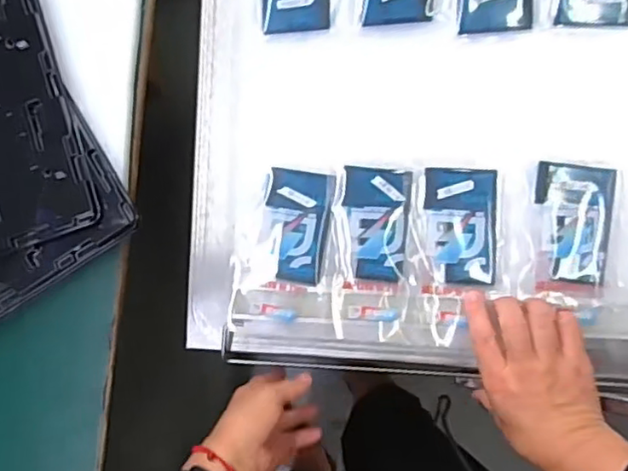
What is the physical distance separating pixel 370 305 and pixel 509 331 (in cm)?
11.4

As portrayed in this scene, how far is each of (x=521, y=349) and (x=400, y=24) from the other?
30.5cm

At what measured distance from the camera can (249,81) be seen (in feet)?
1.92

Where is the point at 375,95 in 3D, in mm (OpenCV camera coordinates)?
(50, -126, 584)

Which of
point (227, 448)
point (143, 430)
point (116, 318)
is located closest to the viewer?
point (227, 448)

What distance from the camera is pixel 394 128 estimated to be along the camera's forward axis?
23.02 inches

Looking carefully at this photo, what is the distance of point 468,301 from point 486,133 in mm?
154

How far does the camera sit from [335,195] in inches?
22.69

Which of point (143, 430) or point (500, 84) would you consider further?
point (143, 430)

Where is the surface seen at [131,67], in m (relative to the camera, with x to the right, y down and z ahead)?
(-0.173, -0.157, 0.554)

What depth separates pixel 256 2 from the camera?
23.09 inches

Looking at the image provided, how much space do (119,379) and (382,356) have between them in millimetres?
312

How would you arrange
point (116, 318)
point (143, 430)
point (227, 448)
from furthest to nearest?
point (143, 430) → point (116, 318) → point (227, 448)

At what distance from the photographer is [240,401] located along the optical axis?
527 millimetres

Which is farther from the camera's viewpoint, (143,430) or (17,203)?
(143,430)

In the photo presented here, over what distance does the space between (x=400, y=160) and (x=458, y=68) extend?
3.84 inches

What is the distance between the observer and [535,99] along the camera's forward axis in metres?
0.60

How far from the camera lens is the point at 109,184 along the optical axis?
0.52 m

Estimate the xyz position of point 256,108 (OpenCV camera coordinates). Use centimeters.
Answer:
(-5.9, -12.0, 58.3)

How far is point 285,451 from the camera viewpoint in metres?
0.57

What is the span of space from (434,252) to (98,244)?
0.30 metres

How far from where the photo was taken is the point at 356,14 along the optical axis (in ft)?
1.93

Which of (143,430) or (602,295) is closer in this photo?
(602,295)
